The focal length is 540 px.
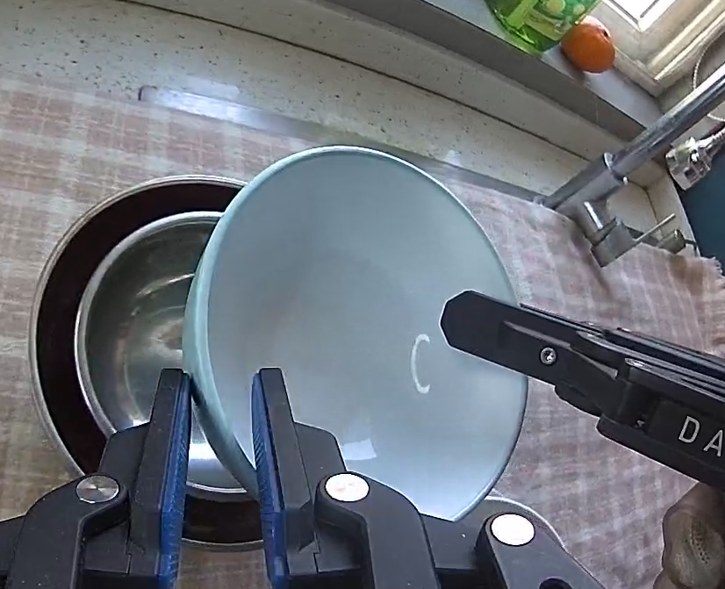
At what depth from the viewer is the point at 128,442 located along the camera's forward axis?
0.090 metres

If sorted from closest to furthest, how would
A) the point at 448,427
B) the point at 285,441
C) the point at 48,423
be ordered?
1. the point at 285,441
2. the point at 48,423
3. the point at 448,427

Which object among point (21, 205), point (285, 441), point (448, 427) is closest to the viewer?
point (285, 441)

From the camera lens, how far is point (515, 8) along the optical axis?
0.479 meters

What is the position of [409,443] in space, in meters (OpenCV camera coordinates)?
(0.017, 0.048, 0.172)

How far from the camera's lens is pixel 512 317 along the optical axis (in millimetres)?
162

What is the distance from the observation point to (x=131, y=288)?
0.607 ft

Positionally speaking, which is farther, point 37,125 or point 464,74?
point 464,74

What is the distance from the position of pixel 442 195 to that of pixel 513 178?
0.403 meters

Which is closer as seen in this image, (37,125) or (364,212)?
(364,212)

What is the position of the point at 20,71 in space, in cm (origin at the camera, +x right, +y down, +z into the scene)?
(-22.3, -15.0, 28.4)

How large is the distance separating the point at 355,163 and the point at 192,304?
67mm

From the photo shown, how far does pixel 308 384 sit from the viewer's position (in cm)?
16.6

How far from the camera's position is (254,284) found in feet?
0.482

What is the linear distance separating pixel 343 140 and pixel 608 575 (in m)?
0.422

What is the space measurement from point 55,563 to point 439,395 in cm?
13.8

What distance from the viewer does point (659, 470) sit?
1.513 feet

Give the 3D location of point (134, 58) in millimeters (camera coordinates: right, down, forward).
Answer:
(-161, -174, 341)

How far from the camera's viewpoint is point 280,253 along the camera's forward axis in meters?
0.151

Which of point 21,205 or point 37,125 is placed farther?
point 37,125

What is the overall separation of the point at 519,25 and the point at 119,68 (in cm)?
39.4

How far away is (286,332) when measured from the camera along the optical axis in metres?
0.160

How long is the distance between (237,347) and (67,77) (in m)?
0.279
